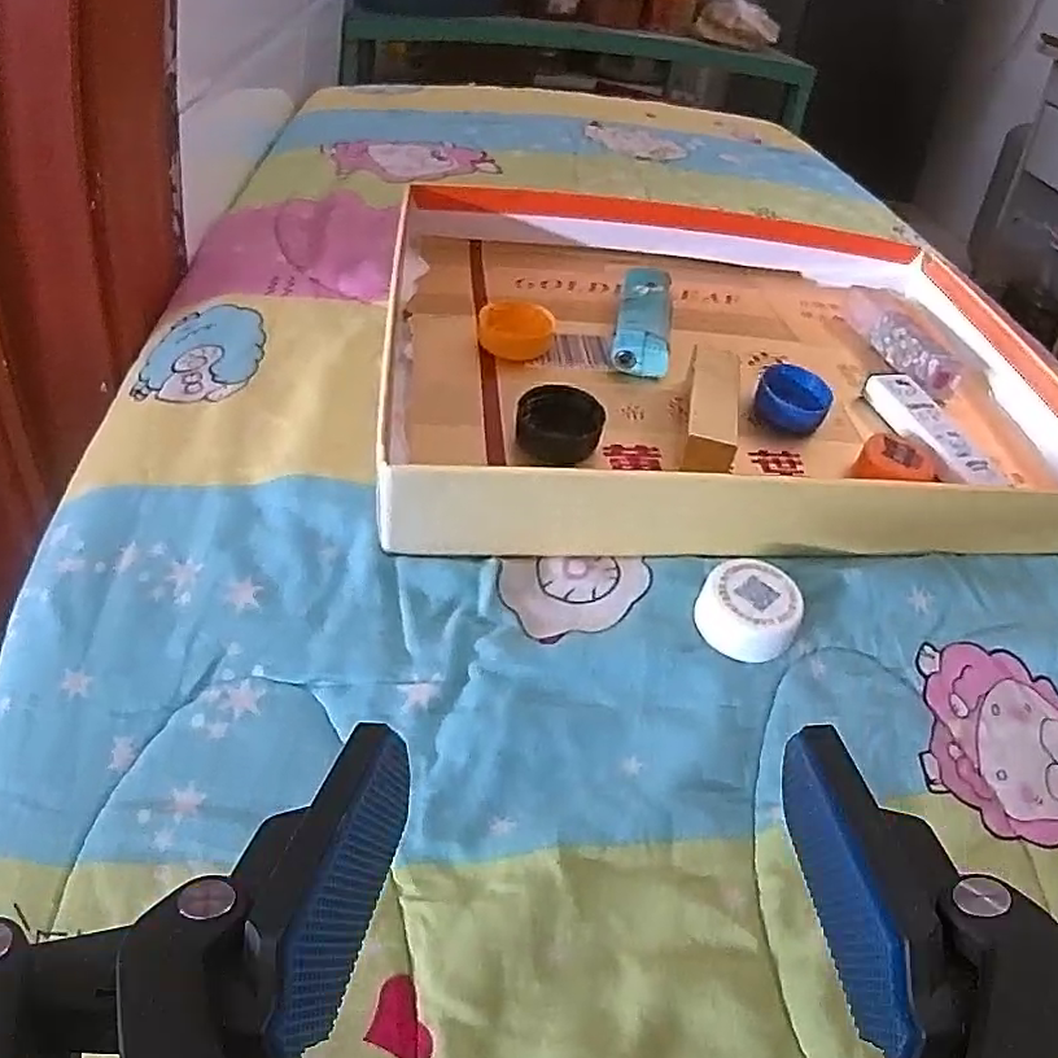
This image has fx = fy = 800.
Q1. Is the round white plastic bottle cap @ column 748, row 612 narrow enough for the fingers, given they open to 0.05 meters? (Y/N)
A1. Y

Q2. To get to the round white plastic bottle cap @ column 748, row 612, must the orange cap @ column 519, row 331 move right or left in the picture?
A2. right

Q3. Up or down in the image: which way must the round white plastic bottle cap @ column 748, row 612 move to reach the light-blue lighter?
A3. up

Q4. How do I get the orange cap @ column 519, row 331 to the location of the light-blue lighter @ column 641, row 354? Answer in camera directions: left/right, up/down, forward/back.
A4. right by 0.048 meters, then down by 0.011 meters, then back by 0.006 meters

